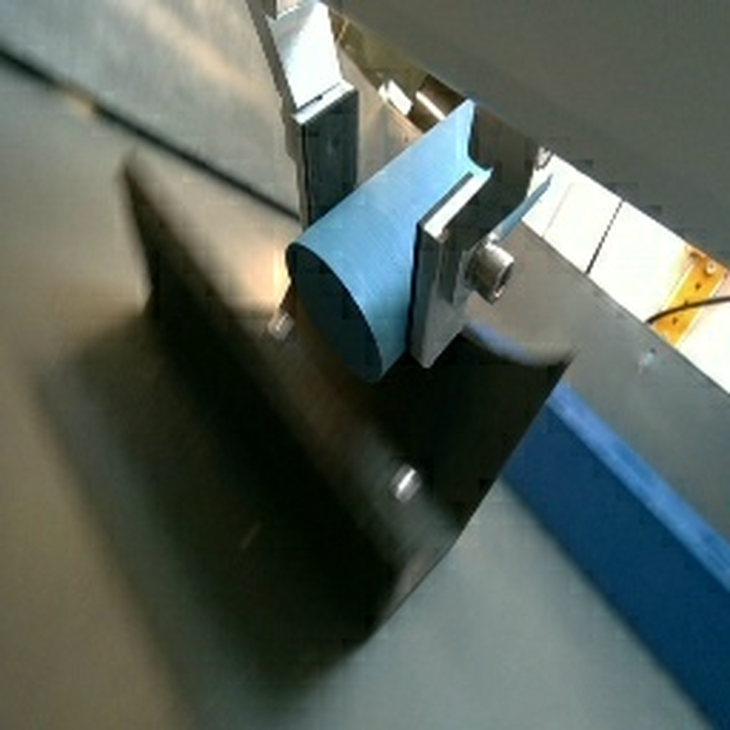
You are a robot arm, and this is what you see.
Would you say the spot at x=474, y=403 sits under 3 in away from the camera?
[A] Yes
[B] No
B
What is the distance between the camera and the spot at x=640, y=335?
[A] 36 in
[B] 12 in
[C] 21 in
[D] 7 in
C
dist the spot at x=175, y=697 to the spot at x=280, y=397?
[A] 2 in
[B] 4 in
A
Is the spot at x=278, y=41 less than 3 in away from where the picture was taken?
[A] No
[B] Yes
A
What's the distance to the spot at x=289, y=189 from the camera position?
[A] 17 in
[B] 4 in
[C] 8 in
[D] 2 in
A
